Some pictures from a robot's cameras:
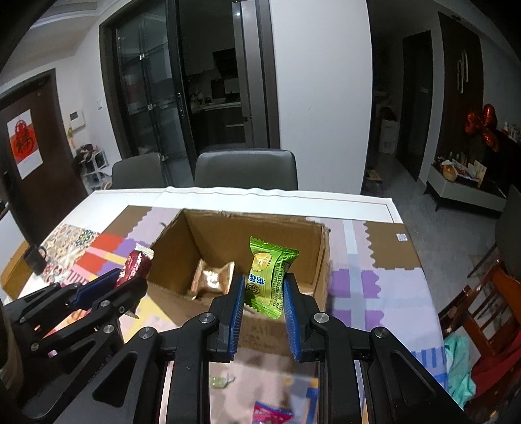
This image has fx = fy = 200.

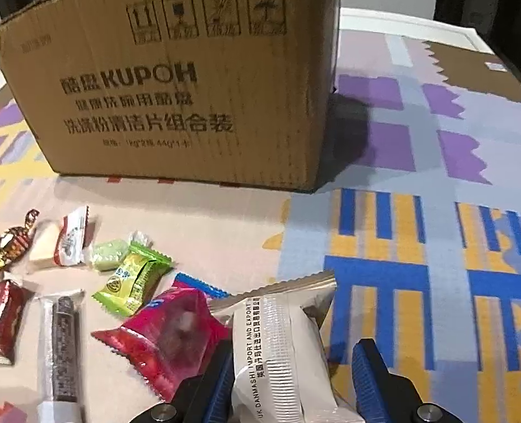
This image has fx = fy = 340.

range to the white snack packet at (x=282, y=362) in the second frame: 9.5 centimeters.
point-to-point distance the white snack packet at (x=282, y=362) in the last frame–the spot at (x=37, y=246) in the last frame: 20.7 centimeters.
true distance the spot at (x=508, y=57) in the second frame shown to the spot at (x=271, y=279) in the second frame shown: 322.6 centimeters.
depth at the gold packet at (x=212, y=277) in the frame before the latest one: 32.6 centimeters.
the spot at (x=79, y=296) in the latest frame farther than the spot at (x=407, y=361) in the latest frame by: 4.6 centimeters.
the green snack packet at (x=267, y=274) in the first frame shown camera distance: 10.6 centimeters.
